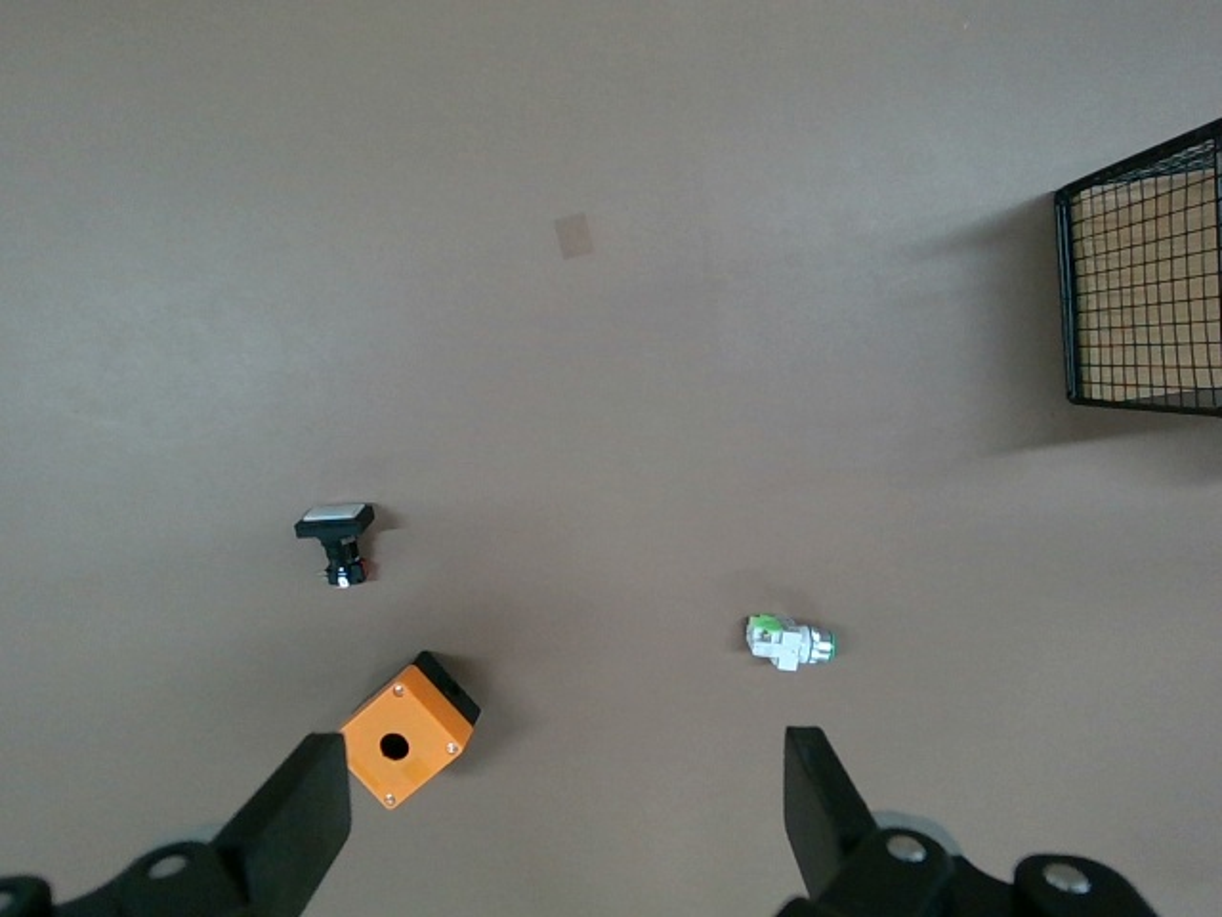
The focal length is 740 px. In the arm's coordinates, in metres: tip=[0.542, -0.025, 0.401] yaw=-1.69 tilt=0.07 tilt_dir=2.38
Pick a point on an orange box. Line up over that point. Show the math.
Orange box: at (413, 726)
Where the gripper would land: (627, 469)
Offset right in the image ≈ -0.158 m
Offset up in the image ≈ -0.180 m
Image right, in the arm's axes = (cos(yaw), sin(yaw)) = (cos(-1.69), sin(-1.69)) = (-0.119, -0.993)
Image up, in the arm's axes = (-sin(yaw), cos(yaw)) = (0.993, -0.119)
Move = offset right · image right + offset up · image up = -0.158 · (-0.119, -0.993) + (-0.180) · (0.993, -0.119) = (-0.160, 0.178) m
New position = tip + move = (0.542, -0.025) + (-0.160, 0.178) = (0.382, 0.153) m
Distance to move = √((-0.160)² + 0.178²) = 0.239 m
Lined up before the move (within 0.02 m)? 0.239 ≥ 0.02, so no
